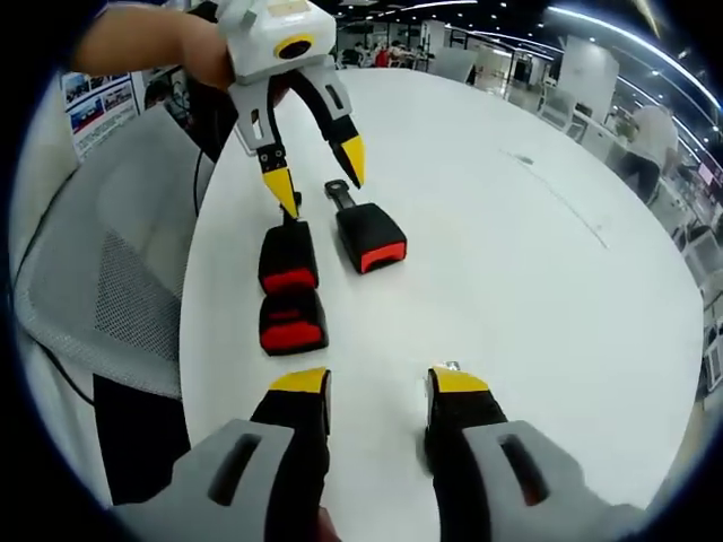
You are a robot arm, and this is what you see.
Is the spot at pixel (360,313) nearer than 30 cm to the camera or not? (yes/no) Yes
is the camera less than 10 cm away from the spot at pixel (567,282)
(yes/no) No
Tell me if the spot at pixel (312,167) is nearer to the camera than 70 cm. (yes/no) Yes
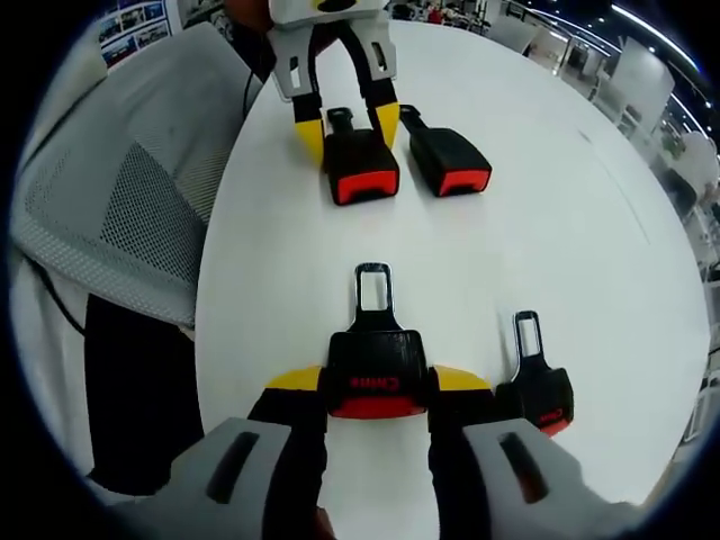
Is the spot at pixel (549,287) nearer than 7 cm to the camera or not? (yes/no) No
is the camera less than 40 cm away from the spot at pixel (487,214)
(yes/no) Yes
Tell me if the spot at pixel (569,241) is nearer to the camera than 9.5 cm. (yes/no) No
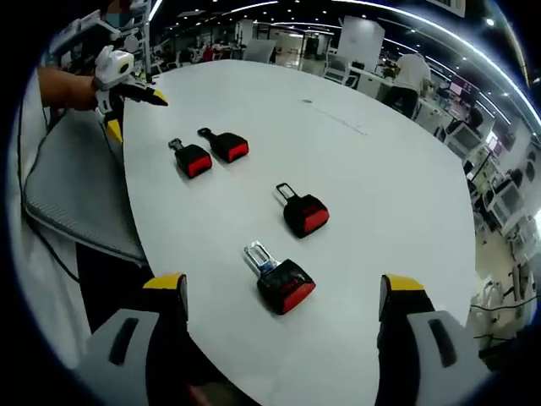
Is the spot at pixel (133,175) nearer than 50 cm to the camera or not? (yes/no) Yes
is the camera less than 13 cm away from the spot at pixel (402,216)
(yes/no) No
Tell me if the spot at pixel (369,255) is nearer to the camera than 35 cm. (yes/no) Yes
